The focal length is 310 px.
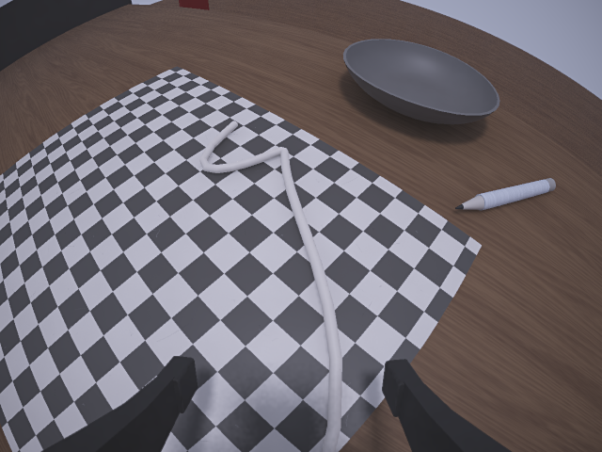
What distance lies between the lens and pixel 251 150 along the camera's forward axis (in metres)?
0.250

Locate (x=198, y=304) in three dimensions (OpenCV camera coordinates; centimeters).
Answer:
(-6.0, 4.6, 17.0)

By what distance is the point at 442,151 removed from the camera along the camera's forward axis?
262mm

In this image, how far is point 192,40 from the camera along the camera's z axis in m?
0.418

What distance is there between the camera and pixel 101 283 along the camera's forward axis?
17.3cm

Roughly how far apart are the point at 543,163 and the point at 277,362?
1.107 feet

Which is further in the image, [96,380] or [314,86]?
[314,86]

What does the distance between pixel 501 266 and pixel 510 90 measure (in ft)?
8.294

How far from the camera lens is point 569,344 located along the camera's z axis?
152mm

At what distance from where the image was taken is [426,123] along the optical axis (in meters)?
0.287

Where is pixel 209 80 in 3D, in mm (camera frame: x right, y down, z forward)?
(-108, -172, 327)

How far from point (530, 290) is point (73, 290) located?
32.2cm

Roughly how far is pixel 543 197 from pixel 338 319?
239 mm

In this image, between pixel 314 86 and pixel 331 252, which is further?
pixel 314 86

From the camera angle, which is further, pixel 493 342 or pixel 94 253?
pixel 94 253

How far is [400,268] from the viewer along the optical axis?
18.8 centimetres

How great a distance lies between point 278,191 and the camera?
8.78 inches
